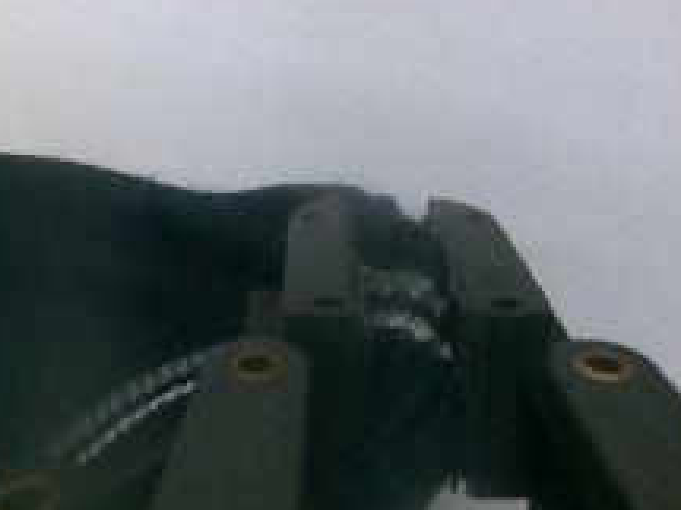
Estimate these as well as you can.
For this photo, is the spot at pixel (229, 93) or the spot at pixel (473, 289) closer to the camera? The spot at pixel (473, 289)
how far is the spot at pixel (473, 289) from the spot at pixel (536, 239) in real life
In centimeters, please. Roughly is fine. ~12 centimetres
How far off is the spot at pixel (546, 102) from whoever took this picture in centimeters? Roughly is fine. ~23 centimetres
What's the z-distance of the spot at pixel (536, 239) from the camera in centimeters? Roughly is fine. ~20 centimetres
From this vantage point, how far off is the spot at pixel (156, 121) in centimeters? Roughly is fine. ~21 centimetres
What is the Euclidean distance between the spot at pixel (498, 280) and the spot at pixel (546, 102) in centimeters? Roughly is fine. ~16 centimetres
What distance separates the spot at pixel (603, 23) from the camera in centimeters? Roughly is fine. ~25 centimetres
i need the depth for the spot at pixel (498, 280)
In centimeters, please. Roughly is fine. ~9 centimetres
